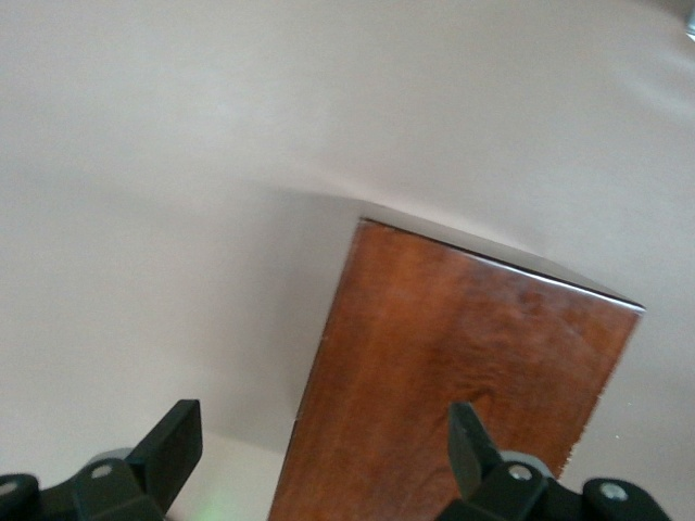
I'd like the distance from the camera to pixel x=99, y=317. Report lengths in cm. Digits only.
61.3
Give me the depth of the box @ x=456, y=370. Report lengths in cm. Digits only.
38.2
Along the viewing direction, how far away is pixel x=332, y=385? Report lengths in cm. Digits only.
38.9
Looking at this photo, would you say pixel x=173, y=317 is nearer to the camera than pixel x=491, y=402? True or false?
false
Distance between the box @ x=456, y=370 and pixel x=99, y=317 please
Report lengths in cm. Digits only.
51.9
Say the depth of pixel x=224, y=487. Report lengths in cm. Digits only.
66.6
